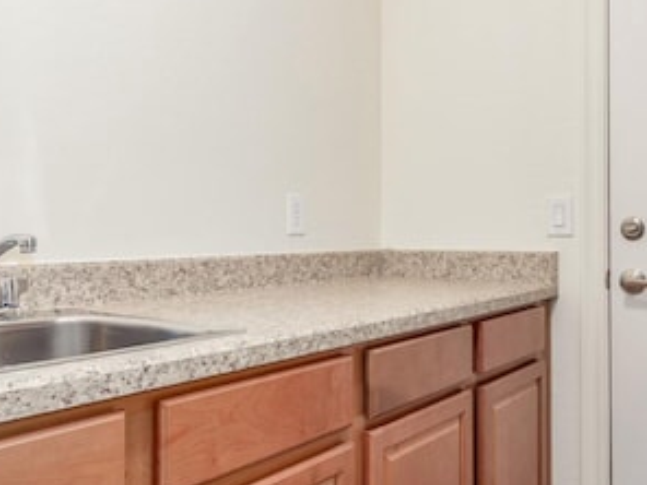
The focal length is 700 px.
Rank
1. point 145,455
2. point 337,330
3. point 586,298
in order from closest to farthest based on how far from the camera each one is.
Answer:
point 145,455 → point 337,330 → point 586,298

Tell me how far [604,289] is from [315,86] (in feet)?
3.40

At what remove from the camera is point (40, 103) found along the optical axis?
144cm

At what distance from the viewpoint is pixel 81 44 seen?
1.51 m

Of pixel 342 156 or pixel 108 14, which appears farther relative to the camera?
pixel 342 156

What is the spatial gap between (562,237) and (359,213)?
64 cm

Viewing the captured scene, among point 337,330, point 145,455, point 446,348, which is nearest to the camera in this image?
point 145,455

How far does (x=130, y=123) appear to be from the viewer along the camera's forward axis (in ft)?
5.30

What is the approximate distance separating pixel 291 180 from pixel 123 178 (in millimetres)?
593

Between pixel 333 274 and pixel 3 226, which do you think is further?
pixel 333 274

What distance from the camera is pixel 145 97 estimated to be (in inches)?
64.9

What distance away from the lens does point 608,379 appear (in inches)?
79.6

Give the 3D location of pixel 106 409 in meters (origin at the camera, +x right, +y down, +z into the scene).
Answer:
(-0.26, 0.20, 0.85)

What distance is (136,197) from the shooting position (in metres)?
1.63

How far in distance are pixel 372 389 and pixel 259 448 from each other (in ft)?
1.02

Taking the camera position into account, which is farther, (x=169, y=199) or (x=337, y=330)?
(x=169, y=199)

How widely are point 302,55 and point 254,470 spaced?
138 cm

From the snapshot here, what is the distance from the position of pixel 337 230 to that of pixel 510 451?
82 centimetres

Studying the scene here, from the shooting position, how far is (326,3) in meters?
2.19

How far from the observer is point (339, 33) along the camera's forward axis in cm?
225

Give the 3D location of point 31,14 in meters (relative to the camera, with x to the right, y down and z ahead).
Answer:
(-0.60, -0.47, 1.42)

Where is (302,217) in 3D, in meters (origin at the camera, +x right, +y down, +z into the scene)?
(-0.06, -0.08, 2.10)

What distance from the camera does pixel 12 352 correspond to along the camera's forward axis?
4.25ft
